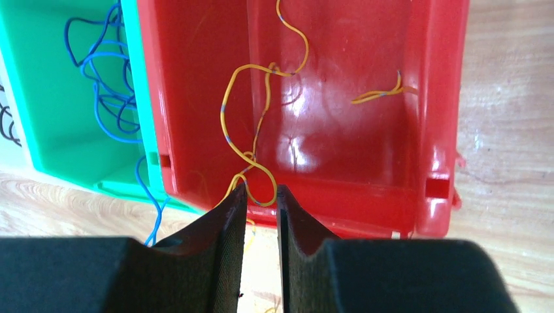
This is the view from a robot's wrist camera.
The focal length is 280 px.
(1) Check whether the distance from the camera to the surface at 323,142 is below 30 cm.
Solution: Yes
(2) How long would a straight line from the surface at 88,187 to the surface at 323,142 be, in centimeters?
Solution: 18.3
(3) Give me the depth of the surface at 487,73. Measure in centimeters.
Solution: 13.6
